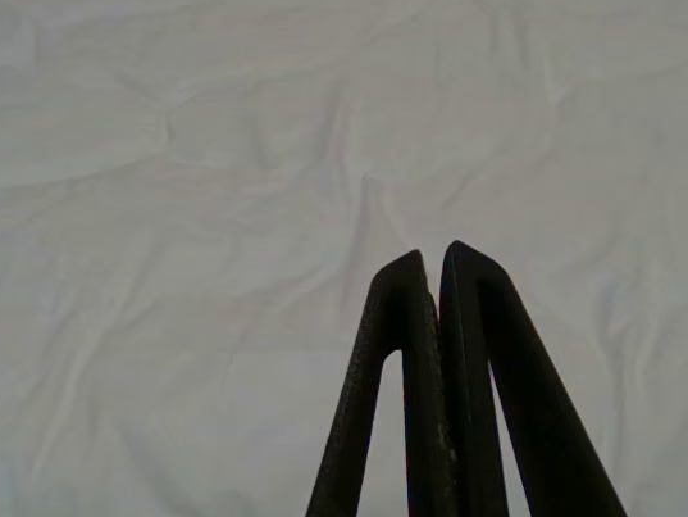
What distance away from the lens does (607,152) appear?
606 millimetres

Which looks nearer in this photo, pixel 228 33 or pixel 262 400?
pixel 262 400

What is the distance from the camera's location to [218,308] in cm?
48.9

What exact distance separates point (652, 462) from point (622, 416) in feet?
0.095

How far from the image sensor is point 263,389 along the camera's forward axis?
440 millimetres

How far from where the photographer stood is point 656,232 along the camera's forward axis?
0.532 meters

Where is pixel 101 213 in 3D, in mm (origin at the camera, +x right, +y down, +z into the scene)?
(-163, -30, 566)

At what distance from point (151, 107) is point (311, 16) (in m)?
0.203

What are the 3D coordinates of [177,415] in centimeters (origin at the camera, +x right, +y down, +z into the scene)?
(-8.7, 8.2, 43.1)

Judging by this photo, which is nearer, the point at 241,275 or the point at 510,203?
the point at 241,275

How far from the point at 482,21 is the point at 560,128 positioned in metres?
0.198

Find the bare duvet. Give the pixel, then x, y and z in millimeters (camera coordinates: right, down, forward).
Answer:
(51, 226), at (-194, -21, 558)

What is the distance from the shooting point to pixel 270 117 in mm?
659

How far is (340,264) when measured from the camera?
0.516 meters

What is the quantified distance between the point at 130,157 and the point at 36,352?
201mm

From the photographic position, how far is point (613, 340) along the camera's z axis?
0.460 m

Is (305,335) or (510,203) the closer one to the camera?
(305,335)

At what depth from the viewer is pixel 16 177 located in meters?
0.606
